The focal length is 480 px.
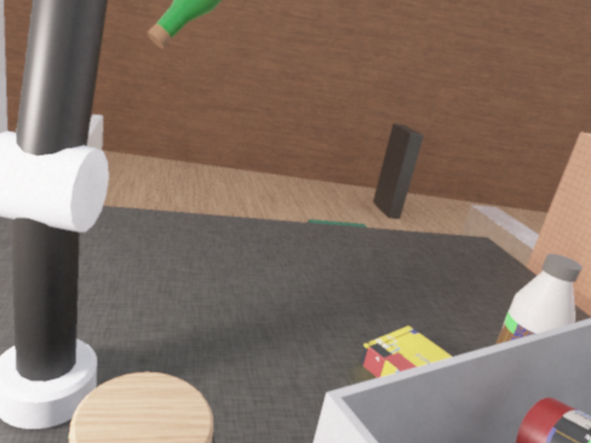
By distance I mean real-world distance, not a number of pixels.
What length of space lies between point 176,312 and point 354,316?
22.2cm

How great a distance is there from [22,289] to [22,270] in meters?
0.02

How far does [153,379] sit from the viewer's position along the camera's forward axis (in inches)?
11.24

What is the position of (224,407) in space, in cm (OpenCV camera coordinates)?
(-6.5, 16.8, 44.2)

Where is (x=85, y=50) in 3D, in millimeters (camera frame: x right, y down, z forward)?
(-142, -116, 312)

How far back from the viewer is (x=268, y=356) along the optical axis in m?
0.52

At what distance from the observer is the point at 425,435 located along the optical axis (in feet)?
0.99

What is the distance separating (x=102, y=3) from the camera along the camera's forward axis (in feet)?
1.04

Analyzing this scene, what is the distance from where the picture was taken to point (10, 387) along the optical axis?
367 millimetres

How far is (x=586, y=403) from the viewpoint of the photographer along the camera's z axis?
42.3 centimetres

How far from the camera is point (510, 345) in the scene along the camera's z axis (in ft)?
1.02

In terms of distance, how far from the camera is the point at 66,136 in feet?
1.04

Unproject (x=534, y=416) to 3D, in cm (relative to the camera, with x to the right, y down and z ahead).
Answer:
(13.5, 11.1, 29.1)

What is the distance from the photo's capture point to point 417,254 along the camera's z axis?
32.89 inches
